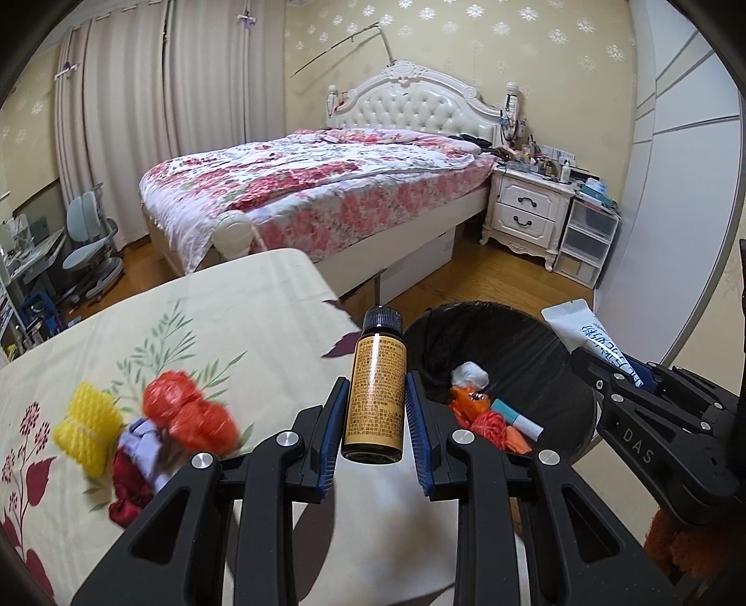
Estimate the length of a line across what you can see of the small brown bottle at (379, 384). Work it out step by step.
Real span ≈ 2.2 cm
Opposite edges: (350, 381), (404, 388)
Span in the image = √((404 − 350)² + (388 − 381)²) = 54 px
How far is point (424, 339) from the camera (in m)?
0.403
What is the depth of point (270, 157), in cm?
111.0
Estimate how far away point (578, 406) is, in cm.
28.1
